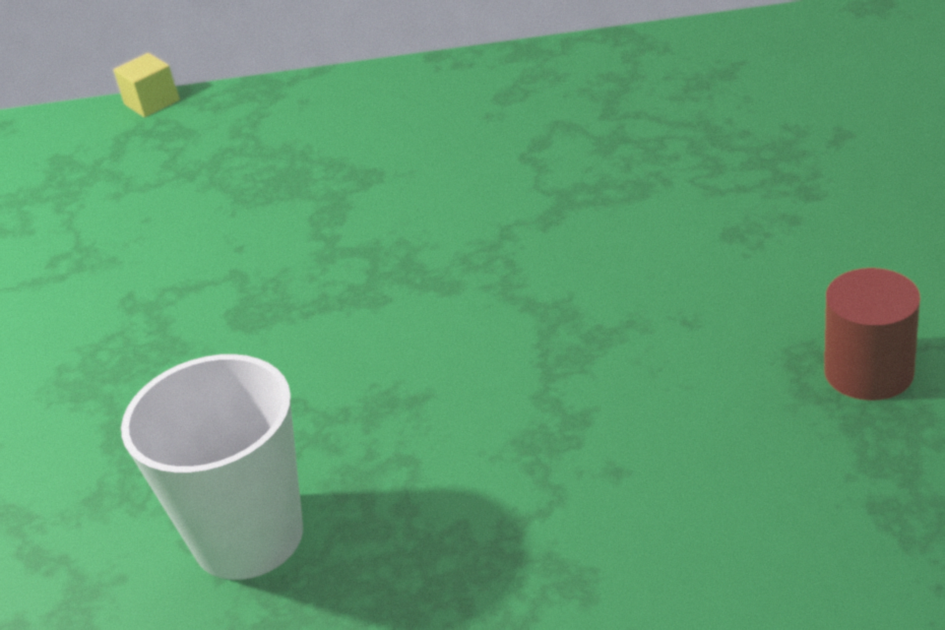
Input: Please tell me the depth of the cup located at (232, 494) as seen from the camera. Give it in cm.
Output: Around 61.4cm
Input: From this vantage point, how far off is the cylinder located at (871, 333)? Give it in cm.
Output: Around 66.6cm
Input: Which lies at a shorter distance from the camera: the cube located at (147, 85) or the surface at (206, 535)?
Output: The surface at (206, 535)
Input: Is the surface at (35, 42) at less than 200cm from the camera? Reply YES or NO.
Output: NO
Input: Identify the one closer to the camera: the surface at (65, 306) or the surface at (154, 512).
Output: The surface at (154, 512)
